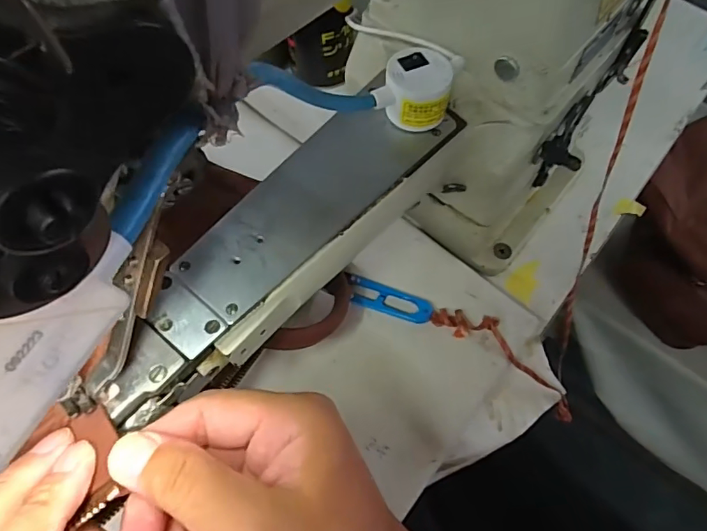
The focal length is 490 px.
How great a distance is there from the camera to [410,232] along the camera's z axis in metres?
0.401

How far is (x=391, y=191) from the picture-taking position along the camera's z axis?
0.266 m

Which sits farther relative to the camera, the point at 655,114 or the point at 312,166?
the point at 655,114

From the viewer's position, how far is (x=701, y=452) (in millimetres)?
695

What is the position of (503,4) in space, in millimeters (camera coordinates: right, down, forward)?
(79, -137, 242)

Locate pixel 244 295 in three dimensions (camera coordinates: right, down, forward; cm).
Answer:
(-5.0, 1.3, 23.9)

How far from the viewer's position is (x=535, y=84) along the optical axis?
26.3cm

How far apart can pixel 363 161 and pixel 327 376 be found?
0.538 ft

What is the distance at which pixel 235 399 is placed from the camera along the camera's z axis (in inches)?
8.56

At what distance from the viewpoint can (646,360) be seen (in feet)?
1.980

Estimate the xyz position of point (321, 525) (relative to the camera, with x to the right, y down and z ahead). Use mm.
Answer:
(-10, 95, 191)

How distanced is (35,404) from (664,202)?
24.82 inches

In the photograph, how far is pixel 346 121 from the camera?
10.93 inches

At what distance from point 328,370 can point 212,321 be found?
0.143 m

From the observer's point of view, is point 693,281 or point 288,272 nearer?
point 288,272

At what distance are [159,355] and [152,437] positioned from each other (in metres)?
0.034

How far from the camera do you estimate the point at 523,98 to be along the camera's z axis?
0.274 meters

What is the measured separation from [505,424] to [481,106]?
23.2 cm

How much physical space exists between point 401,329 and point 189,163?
0.692 feet

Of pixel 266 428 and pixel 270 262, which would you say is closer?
pixel 266 428

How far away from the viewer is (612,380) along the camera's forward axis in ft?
2.217

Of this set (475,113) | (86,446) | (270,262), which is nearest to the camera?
(86,446)

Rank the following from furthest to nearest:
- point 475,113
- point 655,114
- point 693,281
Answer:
point 693,281
point 655,114
point 475,113
